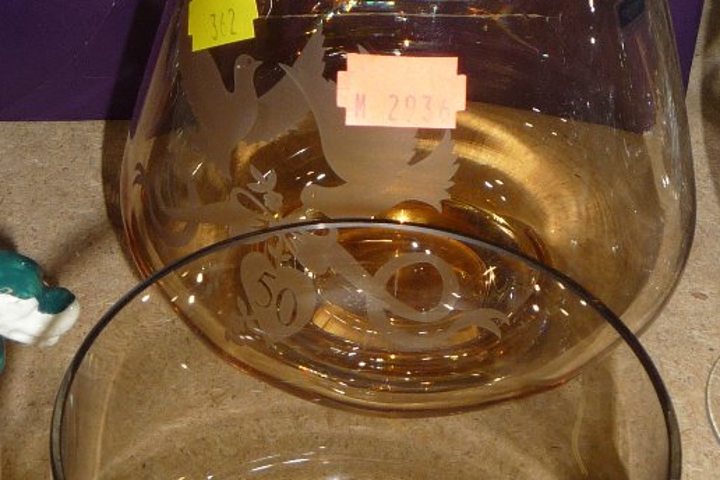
### Depth reading at the amber glass vase located at (x=423, y=42) in m?
About 0.584 m

